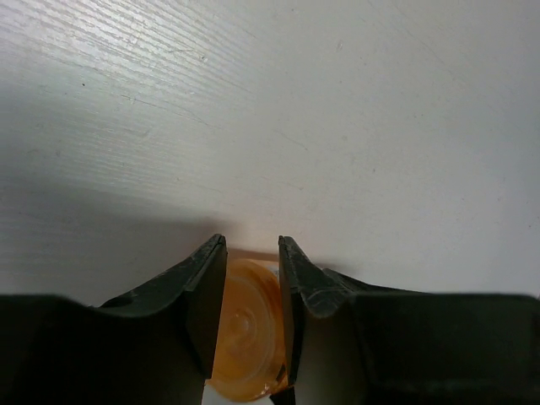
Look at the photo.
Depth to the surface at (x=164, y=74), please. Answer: 0.145 metres
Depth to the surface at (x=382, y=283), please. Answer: 0.292 metres
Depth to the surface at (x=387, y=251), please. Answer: 0.279 metres
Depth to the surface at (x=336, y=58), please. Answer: 0.190 metres
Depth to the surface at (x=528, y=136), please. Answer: 0.350 metres
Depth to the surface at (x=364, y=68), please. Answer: 0.203 metres
